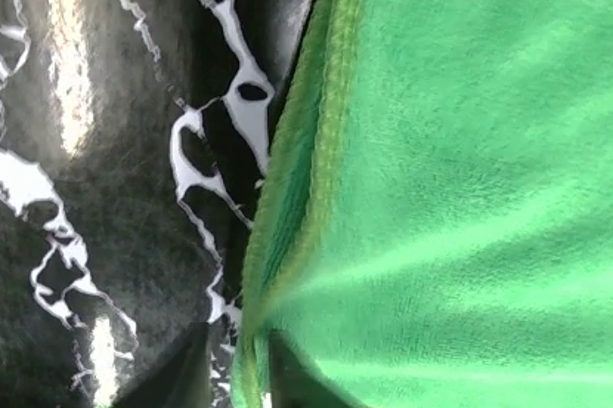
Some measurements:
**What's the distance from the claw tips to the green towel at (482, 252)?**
0.067 m

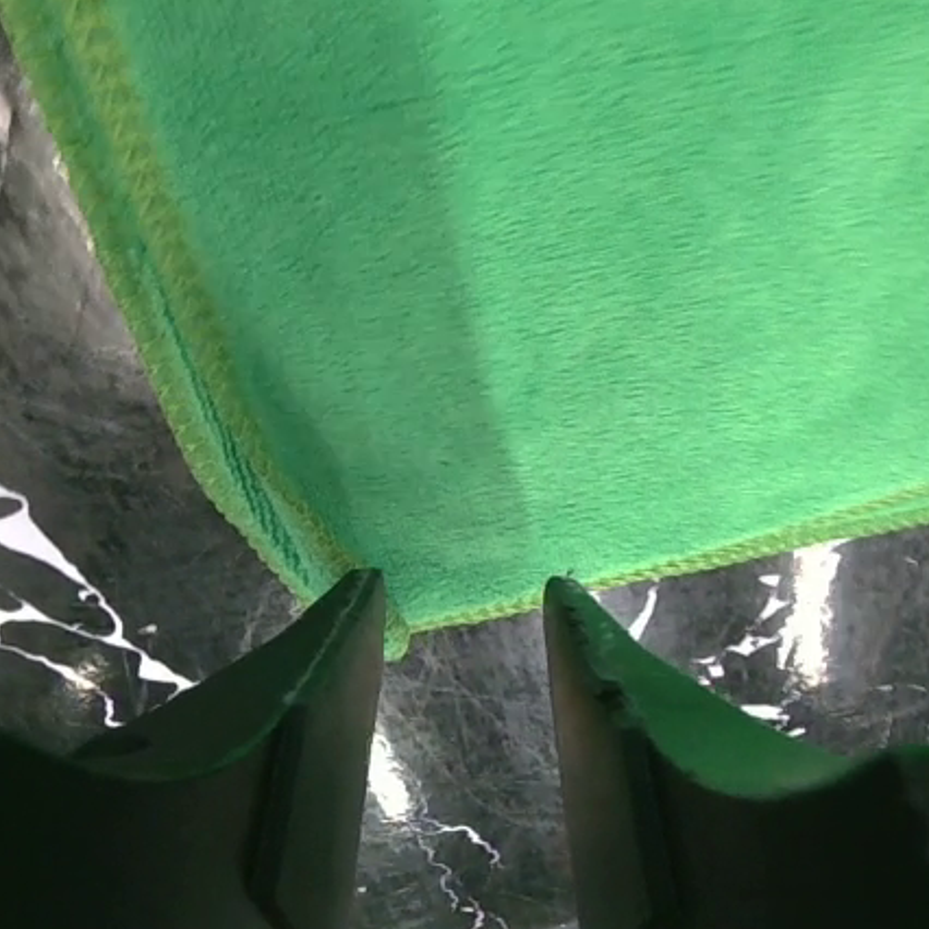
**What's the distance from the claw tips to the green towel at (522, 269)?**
0.057 m

